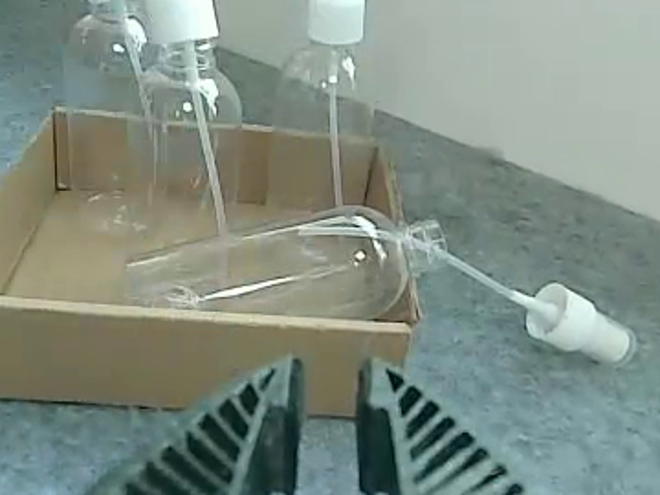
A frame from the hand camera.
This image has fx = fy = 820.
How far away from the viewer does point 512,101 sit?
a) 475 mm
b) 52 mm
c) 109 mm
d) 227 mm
a)
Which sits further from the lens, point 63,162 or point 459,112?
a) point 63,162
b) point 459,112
b)
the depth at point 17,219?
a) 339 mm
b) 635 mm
a)
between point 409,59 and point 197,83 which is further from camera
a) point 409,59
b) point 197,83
a)
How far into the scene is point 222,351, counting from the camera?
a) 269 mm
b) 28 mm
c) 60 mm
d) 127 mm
a)
